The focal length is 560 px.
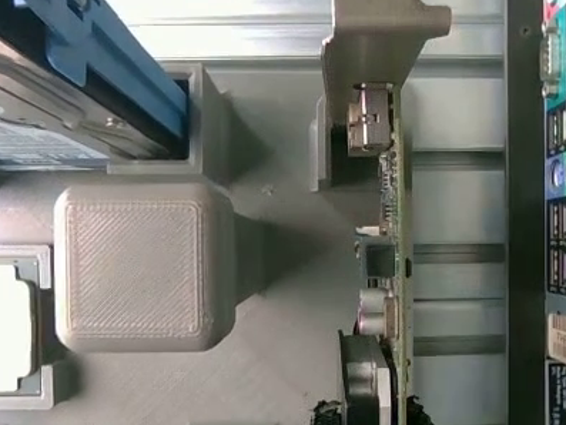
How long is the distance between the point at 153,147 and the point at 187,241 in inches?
3.94

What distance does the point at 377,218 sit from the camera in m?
0.237

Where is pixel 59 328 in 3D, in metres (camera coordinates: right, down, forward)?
(-0.038, 0.020, 0.099)

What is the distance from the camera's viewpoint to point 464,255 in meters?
0.236

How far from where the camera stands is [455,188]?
238 mm

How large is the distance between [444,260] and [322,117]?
8.7 cm

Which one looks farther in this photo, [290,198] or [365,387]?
[290,198]

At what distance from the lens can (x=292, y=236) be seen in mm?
238

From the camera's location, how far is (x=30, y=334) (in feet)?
0.745

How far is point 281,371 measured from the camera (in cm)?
23.5

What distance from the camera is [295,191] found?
0.240 metres

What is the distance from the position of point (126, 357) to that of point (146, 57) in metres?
0.131

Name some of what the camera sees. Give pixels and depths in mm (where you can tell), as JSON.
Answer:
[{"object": "gpu", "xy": [388, 240]}, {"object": "grey holder tray", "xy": [261, 384], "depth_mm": 235}]

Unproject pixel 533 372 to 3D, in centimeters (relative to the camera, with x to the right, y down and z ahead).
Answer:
(10.3, 6.5, 21.6)

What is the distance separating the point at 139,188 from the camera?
9.9cm

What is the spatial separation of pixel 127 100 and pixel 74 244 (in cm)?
6.5

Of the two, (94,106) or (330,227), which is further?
(330,227)
